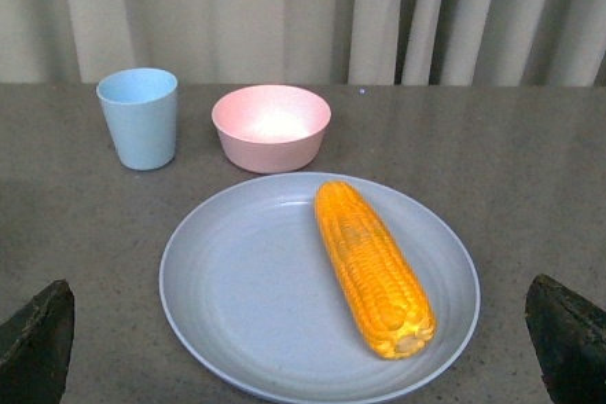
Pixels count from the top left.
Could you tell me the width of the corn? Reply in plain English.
The corn is roughly 4.7cm across.
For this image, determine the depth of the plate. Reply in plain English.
The camera is separated from the plate by 40.8cm.
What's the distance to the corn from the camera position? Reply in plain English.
The range from the camera to the corn is 36.6cm.
